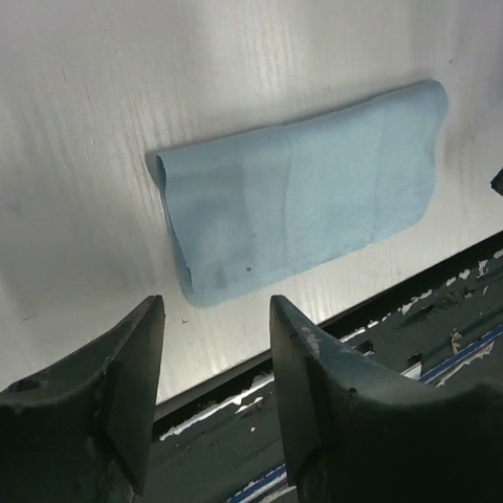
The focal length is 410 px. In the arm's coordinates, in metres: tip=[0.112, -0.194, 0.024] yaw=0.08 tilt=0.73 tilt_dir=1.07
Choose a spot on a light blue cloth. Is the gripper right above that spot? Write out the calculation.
Light blue cloth: at (269, 203)
Spot straight below the gripper: (195, 287)
Offset right in the picture ~ 0.034 m
Offset up in the picture ~ 0.031 m
Picture right, in the arm's axes = (cos(yaw), sin(yaw)) = (cos(0.08), sin(0.08)) = (0.997, 0.080)
Picture up, in the arm's axes = (-sin(yaw), cos(yaw)) = (-0.080, 0.997)
Move = offset right * picture right + offset up * picture up = 0.034 * (0.997, 0.080) + 0.031 * (-0.080, 0.997) = (0.031, 0.034) m
Goal = tip + move = (0.112, -0.194) + (0.031, 0.034) = (0.143, -0.160) m
Distance to move = sqrt(0.031**2 + 0.034**2) = 0.046 m
Lined up (within 0.02 m)? 0.046 >= 0.02, so no
